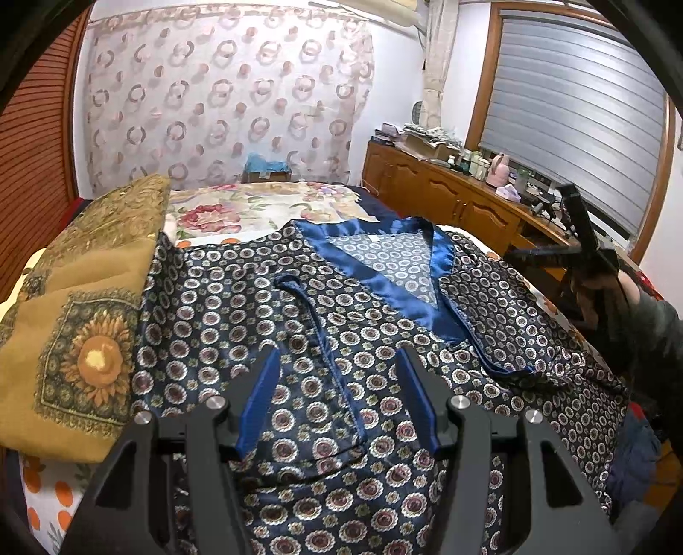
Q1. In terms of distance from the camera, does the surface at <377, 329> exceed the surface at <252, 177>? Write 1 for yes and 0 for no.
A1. 0

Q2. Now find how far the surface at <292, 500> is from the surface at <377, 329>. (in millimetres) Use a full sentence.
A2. The straight-line distance between the surface at <377, 329> and the surface at <292, 500> is 161 millimetres.

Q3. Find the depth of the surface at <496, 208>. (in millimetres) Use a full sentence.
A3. Looking through the camera, the surface at <496, 208> is about 1202 millimetres away.

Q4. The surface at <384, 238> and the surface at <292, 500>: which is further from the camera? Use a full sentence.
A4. Of the pair the surface at <384, 238> and the surface at <292, 500>, the one farther out is the surface at <384, 238>.

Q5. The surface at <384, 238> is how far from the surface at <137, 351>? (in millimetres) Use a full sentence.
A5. The 3D distance between the surface at <137, 351> and the surface at <384, 238> comes to 340 millimetres.

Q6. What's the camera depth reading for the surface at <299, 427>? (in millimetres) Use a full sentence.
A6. The range from the camera to the surface at <299, 427> is 150 millimetres.

